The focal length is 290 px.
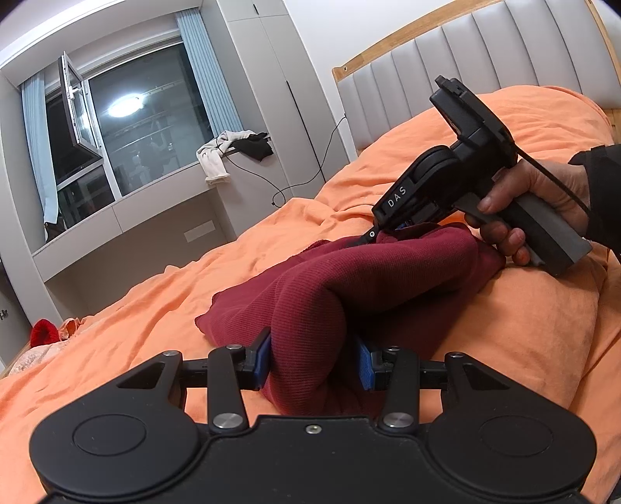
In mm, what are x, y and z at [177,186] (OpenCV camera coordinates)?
(-869, -505, 1608)

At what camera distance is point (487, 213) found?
0.658 ft

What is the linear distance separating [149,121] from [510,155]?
2815 millimetres

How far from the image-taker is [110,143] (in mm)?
1913

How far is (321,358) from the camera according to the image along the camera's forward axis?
117 millimetres

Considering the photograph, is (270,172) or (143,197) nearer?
(143,197)

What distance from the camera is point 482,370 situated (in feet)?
0.268

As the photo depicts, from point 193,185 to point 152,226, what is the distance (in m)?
0.662

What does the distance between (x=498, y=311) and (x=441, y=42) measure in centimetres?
118.5

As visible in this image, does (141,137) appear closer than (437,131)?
No

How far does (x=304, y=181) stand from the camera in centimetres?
197.4

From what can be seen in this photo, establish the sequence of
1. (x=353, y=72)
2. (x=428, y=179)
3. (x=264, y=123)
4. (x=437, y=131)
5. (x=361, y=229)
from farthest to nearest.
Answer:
(x=264, y=123), (x=353, y=72), (x=437, y=131), (x=361, y=229), (x=428, y=179)

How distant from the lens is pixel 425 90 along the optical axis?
1.016m

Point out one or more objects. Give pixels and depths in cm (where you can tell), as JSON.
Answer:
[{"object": "dark red knit garment", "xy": [349, 295], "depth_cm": 12.3}, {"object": "padded grey headboard", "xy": [466, 50], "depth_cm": 74.8}, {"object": "orange bedspread", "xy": [136, 322]}, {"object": "window ledge", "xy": [155, 202]}]

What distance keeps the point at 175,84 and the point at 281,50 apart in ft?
3.756

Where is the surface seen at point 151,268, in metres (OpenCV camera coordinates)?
(-1.325, 0.007, 2.065)

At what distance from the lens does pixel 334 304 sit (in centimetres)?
12.0

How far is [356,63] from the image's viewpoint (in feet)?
4.249
